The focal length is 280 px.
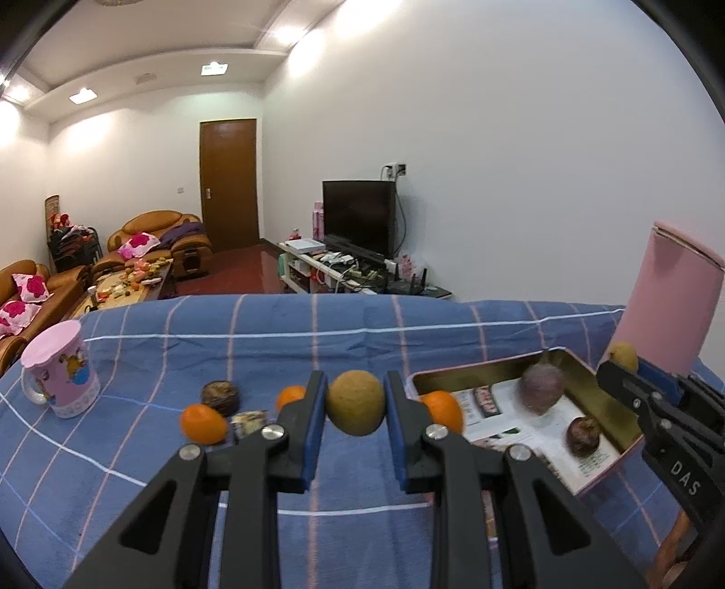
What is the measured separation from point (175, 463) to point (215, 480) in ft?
0.042

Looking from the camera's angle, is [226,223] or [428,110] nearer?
[428,110]

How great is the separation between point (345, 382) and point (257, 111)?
470.8 cm

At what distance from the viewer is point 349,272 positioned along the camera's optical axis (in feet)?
5.085

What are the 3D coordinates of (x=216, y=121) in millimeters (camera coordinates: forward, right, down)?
(3027, -2038, -2791)

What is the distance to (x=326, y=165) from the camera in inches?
85.13

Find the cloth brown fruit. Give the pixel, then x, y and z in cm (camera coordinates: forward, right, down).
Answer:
[221,398], at (22.1, -12.0, 7.9)

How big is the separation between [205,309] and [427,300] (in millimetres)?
257

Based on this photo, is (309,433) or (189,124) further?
(189,124)

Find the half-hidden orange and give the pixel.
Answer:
(290, 397)

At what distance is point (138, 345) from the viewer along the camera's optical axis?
26.7 cm

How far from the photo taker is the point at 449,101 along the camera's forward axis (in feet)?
3.449

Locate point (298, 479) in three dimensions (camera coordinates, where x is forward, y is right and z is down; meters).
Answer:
(0.065, -0.016, 0.047)

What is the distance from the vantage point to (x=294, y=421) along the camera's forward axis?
86mm

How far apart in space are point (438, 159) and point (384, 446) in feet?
4.669

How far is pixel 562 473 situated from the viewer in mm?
151

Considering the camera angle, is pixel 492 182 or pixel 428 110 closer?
pixel 492 182

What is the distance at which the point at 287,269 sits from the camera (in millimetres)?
2389

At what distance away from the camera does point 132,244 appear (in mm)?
2414

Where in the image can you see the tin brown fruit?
[583, 436]
